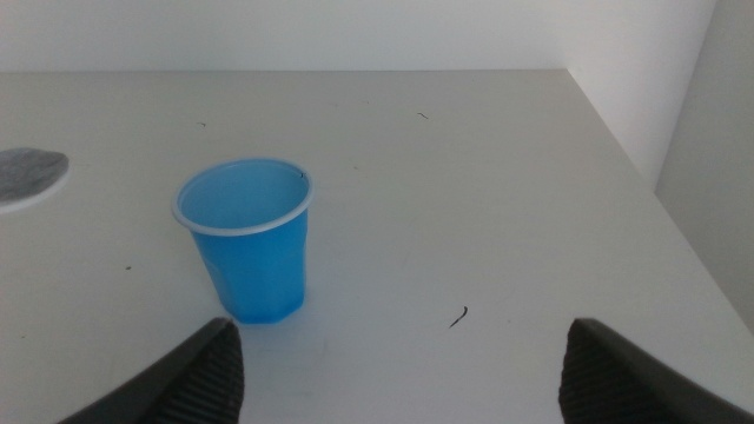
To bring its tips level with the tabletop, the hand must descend 14.0 centimeters.
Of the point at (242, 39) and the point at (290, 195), the point at (290, 195) is higher.
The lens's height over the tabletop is 23.5 centimeters.
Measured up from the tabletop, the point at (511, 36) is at 3.8 centimeters.
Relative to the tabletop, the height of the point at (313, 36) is 4.1 centimeters.
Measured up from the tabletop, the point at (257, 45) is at 3.1 centimeters.
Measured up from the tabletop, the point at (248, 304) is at 1.9 centimeters.
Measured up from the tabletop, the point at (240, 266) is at 5.2 centimeters.
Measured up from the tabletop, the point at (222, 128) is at 0.0 centimeters.
